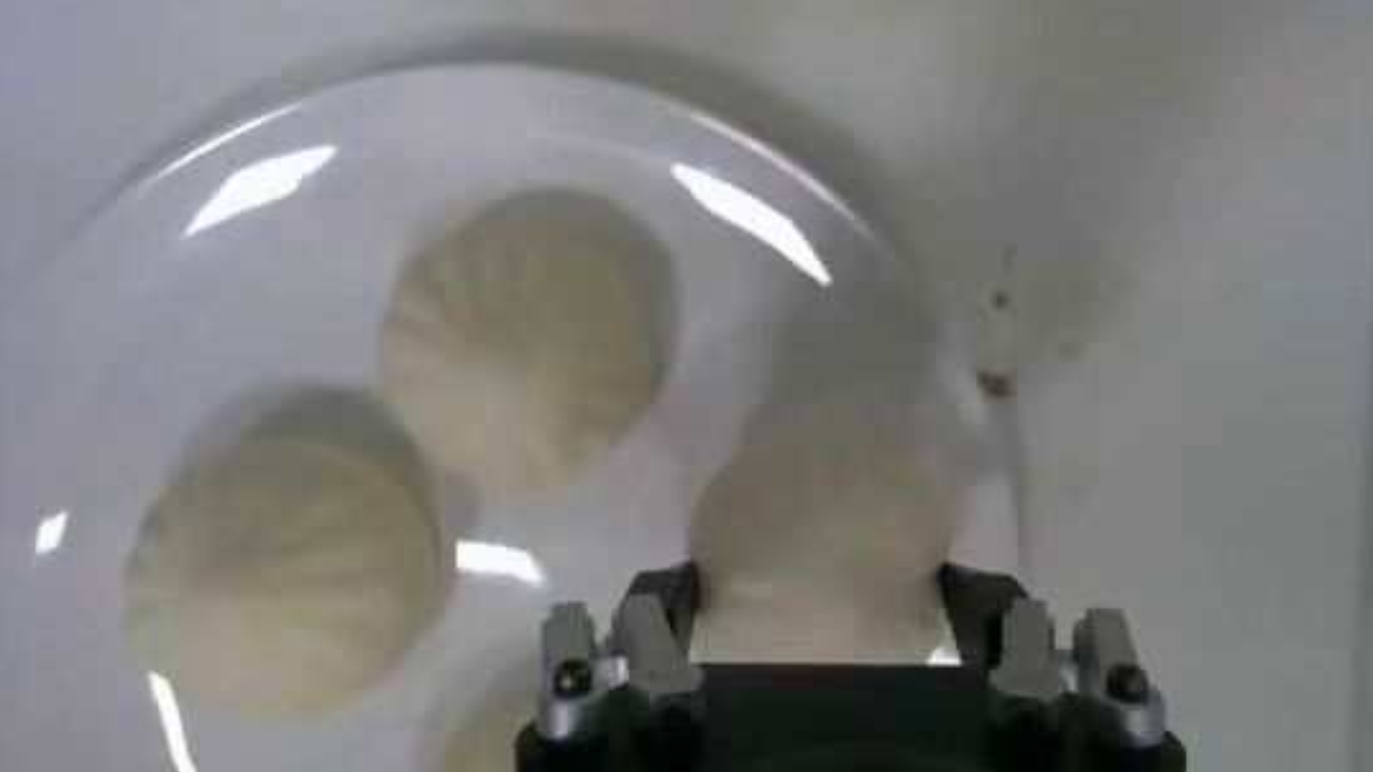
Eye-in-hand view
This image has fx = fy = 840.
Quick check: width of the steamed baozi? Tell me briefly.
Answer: Maybe 9.0 centimetres.
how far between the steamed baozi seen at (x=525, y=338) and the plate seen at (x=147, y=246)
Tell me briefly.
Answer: Looks like 11.5 centimetres.
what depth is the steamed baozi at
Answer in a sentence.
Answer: It's roughly 27.6 centimetres from the lens.
